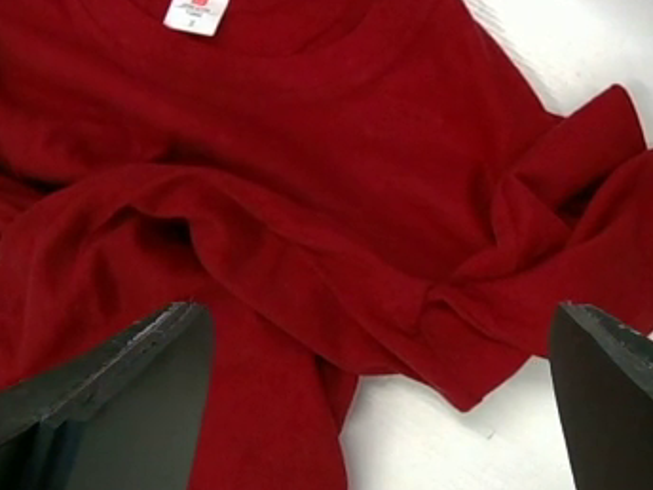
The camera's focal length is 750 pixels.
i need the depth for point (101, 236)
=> Approx. 309 millimetres
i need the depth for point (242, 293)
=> Approx. 304 millimetres
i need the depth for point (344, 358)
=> Approx. 310 millimetres
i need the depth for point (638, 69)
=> Approx. 324 millimetres
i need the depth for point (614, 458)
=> Approx. 107 millimetres
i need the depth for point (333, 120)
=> Approx. 341 millimetres
